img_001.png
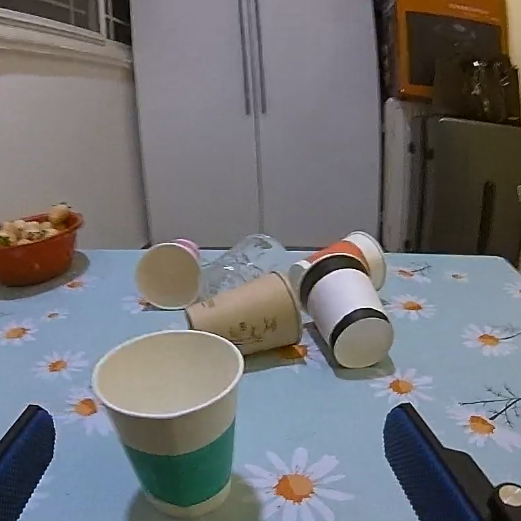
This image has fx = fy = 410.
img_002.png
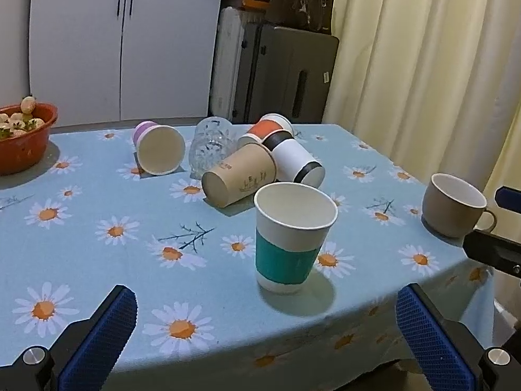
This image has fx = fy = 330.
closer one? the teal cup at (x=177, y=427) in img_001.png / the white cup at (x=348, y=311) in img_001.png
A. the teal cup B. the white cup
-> A.
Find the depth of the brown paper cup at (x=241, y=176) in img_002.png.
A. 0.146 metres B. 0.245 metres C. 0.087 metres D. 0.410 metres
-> D.
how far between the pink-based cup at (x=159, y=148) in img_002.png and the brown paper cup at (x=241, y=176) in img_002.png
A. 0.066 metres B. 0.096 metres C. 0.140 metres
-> C.
